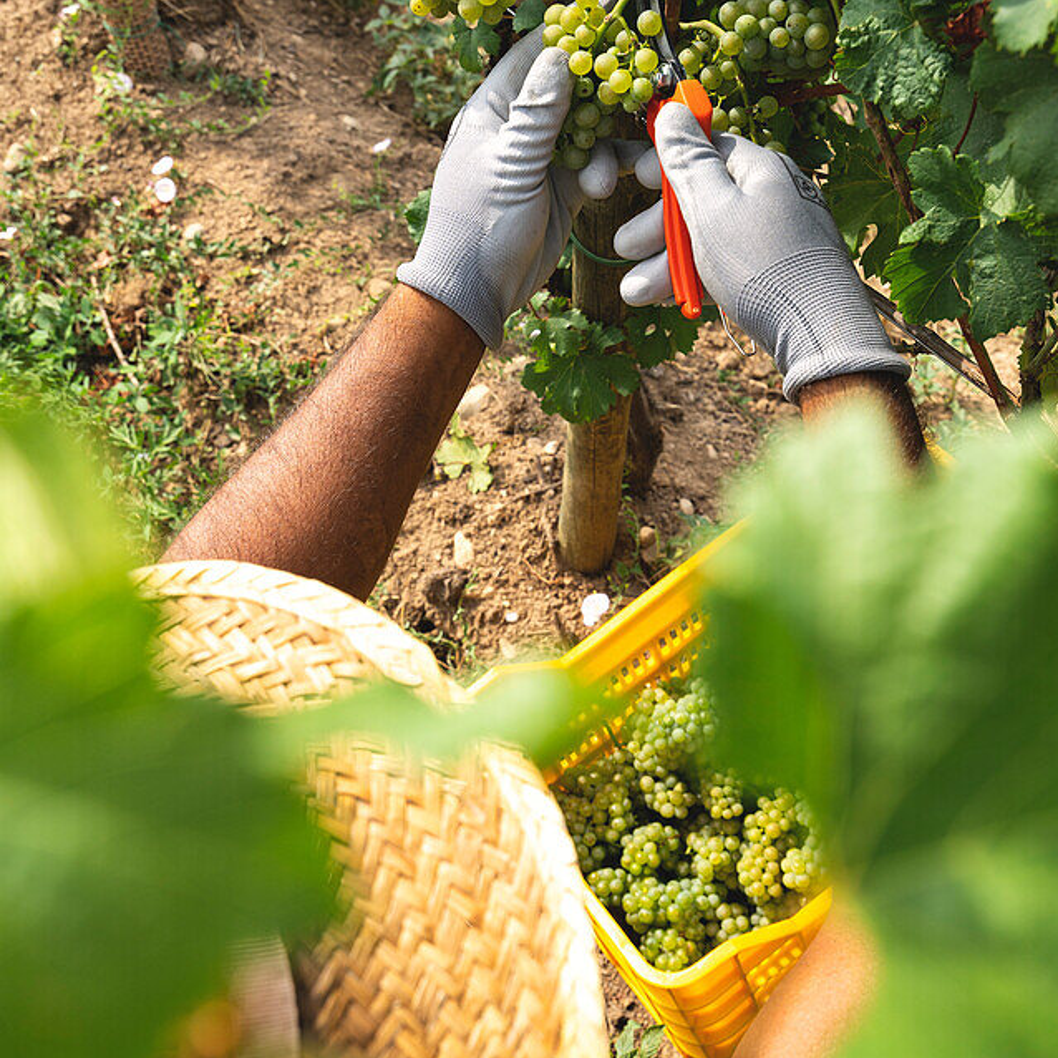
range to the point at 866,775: 9.4 inches
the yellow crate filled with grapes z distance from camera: 40.6 inches
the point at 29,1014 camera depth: 9.0 inches
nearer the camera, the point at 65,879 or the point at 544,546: The point at 65,879
